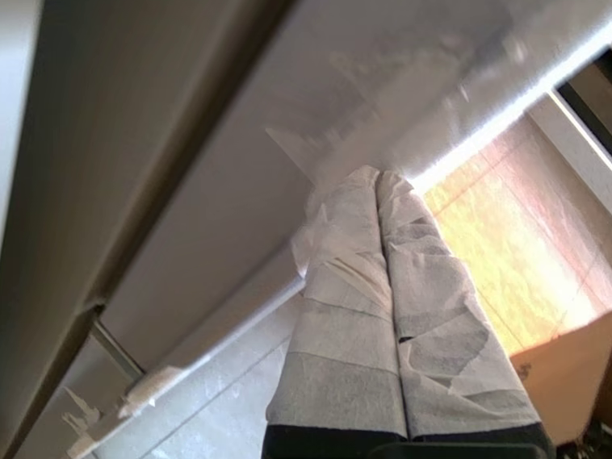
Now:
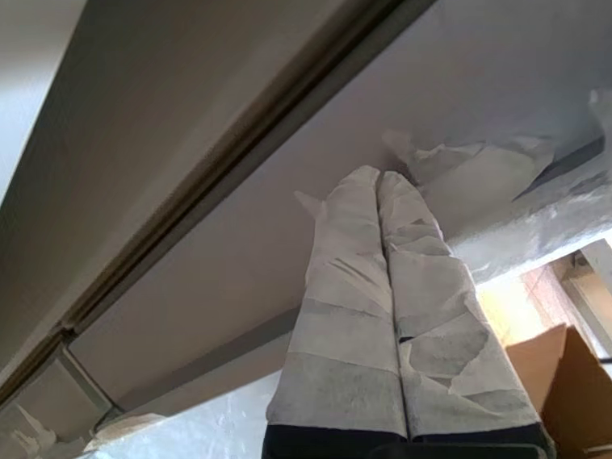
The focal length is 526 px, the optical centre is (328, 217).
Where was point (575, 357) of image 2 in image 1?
out of view
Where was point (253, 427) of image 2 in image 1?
hidden
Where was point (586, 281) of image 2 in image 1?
out of view
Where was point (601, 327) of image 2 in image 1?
out of view
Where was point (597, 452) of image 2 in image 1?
out of view
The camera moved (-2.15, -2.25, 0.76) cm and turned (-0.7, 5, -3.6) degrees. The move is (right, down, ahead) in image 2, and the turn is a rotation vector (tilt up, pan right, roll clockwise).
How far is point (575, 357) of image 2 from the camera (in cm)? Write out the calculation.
Match in image 1: out of view, so can't triangulate
Estimated depth ≈ 138.2 cm
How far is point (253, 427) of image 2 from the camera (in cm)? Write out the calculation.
Match in image 1: hidden, so can't triangulate
Estimated depth ≈ 112.8 cm
